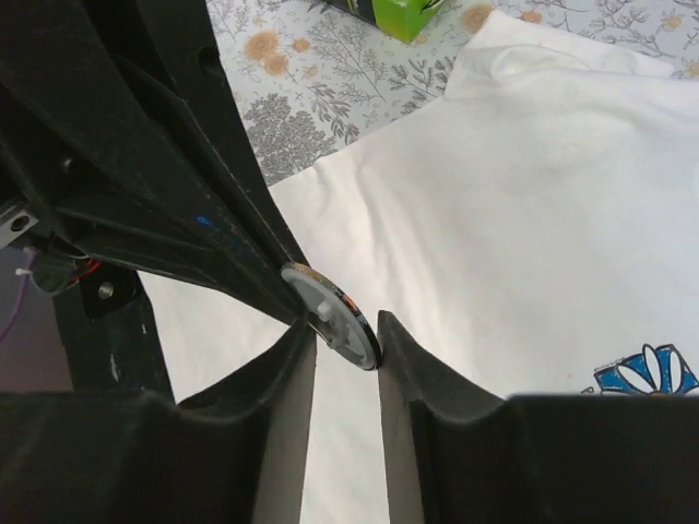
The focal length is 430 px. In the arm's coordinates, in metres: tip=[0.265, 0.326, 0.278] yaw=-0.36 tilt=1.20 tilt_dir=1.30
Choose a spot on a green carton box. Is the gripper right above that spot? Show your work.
Green carton box: at (401, 19)
Where the gripper would land: (345, 321)
Error right in the picture ≈ 0.008 m
Error up in the picture ≈ 0.368 m
Picture right, in the arm's axes = (cos(yaw), sin(yaw)) = (cos(-0.36), sin(-0.36)) = (0.936, -0.352)
Picture up, in the arm's axes = (-sin(yaw), cos(yaw)) = (0.352, 0.936)
Move = error right × picture right + error up × picture up = 0.008 × (0.936, -0.352) + 0.368 × (0.352, 0.936) = (0.137, 0.342) m
New position = tip + move = (0.265, 0.326) + (0.137, 0.342) = (0.402, 0.668) m
Distance to move = √(0.137² + 0.342²) = 0.368 m
Lined up (within 0.02 m)? 0.368 ≥ 0.02, so no
